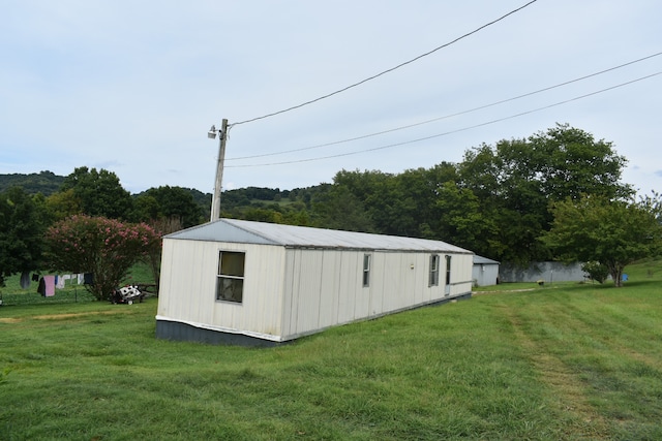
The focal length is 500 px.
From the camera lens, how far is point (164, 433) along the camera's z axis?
14.0 feet

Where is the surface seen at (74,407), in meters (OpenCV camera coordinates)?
(-2.47, 1.81, 4.80)

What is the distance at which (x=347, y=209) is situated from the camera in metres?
46.2

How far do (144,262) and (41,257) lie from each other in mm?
5737

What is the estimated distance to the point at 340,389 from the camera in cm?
555

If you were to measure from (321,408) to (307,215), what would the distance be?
53999 millimetres

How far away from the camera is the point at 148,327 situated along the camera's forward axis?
41.8 feet

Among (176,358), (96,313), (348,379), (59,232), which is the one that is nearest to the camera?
(348,379)

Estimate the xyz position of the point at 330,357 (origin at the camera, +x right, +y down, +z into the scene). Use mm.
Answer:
(-7, 1965, 7094)

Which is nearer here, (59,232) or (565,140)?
(59,232)

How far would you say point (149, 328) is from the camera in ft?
41.3

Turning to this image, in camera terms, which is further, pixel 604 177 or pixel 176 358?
pixel 604 177

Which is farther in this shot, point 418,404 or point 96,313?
point 96,313

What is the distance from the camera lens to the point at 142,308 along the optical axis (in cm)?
1798

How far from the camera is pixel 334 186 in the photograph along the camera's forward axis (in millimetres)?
58812

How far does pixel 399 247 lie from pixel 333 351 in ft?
24.9

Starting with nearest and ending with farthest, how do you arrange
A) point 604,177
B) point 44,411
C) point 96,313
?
point 44,411
point 96,313
point 604,177

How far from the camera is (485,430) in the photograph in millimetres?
4586

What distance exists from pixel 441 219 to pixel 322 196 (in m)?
24.5

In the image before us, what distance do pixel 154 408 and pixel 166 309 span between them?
22.5ft

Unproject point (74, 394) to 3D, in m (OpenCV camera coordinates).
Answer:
(-2.68, 1.82, 5.20)

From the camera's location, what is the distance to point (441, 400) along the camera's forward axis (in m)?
5.29

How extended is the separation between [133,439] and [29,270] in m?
18.7
